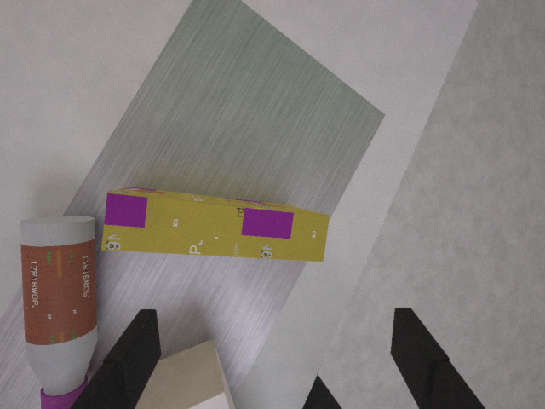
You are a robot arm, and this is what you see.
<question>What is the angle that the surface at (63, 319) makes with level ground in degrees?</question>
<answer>19</answer>
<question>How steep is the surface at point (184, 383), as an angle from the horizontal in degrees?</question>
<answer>90</answer>
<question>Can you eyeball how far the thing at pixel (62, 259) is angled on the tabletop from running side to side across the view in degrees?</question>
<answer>89</answer>
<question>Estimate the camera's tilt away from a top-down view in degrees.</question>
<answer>18</answer>
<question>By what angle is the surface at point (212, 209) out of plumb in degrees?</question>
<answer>89</answer>
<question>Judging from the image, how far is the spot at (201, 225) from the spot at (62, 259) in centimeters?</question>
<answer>10</answer>
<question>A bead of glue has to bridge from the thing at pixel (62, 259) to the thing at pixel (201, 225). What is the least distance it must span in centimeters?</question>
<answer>2</answer>
